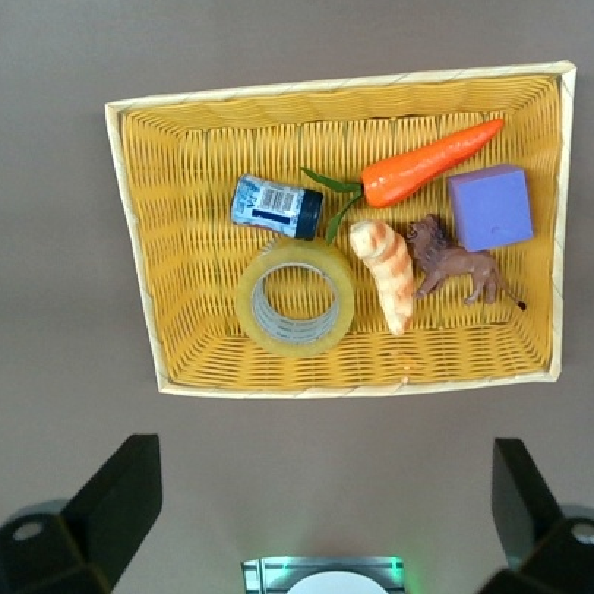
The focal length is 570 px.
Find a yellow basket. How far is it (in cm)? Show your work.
Pixel: (182, 147)
Opposite edges: (134, 257), (564, 220)
Span in pixels = sqrt((564 - 134)**2 + (257 - 220)**2) = 432 px
True span ~ 37.9 cm
Distance from the camera = focal length * true span / span in pixels = 570 * 37.9 / 432 = 50.0 cm
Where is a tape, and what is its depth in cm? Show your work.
Pixel: (286, 337)
Opposite edges: (236, 298), (353, 298)
Span in pixels = 353 - 236 = 117 px
True span ~ 10.8 cm
Distance from the camera = focal length * true span / span in pixels = 570 * 10.8 / 117 = 52.6 cm
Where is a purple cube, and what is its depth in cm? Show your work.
Pixel: (487, 198)
Opposite edges: (484, 169), (498, 245)
Span in pixels = sqrt((498 - 484)**2 + (245 - 169)**2) = 77 px
True span ~ 6.7 cm
Distance from the camera = focal length * true span / span in pixels = 570 * 6.7 / 77 = 49.6 cm
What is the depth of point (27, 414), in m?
0.616
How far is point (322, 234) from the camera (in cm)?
55.0
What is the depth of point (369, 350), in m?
0.572
